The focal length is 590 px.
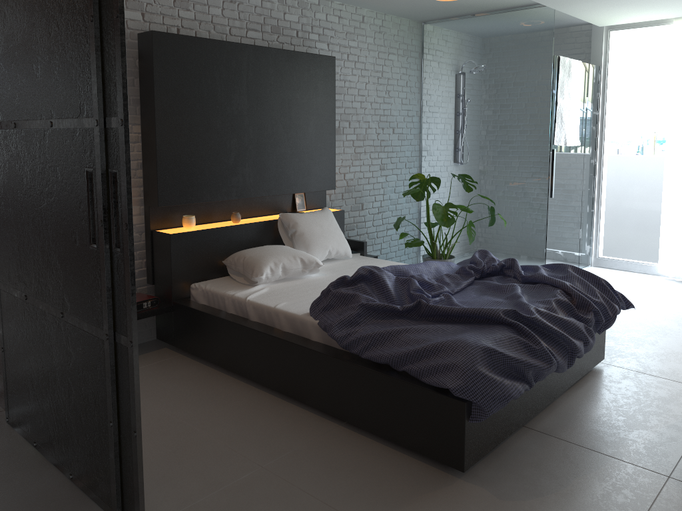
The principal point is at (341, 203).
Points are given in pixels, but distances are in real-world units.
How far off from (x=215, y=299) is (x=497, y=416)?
184 cm

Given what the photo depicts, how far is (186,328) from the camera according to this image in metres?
3.70

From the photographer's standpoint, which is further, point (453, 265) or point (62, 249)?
point (453, 265)

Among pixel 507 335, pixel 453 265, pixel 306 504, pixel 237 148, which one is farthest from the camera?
pixel 237 148

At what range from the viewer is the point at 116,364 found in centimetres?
206

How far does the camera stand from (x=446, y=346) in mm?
2523

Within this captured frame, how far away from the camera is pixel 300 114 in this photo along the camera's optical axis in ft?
15.2

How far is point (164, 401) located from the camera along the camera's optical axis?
310cm

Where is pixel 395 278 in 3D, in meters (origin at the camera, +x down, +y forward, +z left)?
(0.42, 3.24, -0.30)

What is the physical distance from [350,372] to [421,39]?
422 centimetres

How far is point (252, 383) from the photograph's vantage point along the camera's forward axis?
333cm

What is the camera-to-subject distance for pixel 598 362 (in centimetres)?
352

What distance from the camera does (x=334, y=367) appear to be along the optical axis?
2834 millimetres

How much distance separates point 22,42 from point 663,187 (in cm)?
556

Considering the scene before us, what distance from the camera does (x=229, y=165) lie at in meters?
4.17

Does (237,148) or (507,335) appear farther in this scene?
(237,148)

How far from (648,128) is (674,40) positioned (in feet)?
2.83

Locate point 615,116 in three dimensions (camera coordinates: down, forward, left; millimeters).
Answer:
(-898, 6073, -2836)

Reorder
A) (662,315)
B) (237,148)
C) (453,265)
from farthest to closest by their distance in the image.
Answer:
(662,315) > (237,148) > (453,265)

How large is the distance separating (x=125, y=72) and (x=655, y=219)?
18.3ft

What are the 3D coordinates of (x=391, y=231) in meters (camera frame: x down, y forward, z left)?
(0.29, 5.96, -0.51)

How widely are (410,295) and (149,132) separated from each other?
1968 mm

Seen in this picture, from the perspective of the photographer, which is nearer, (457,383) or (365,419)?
(457,383)
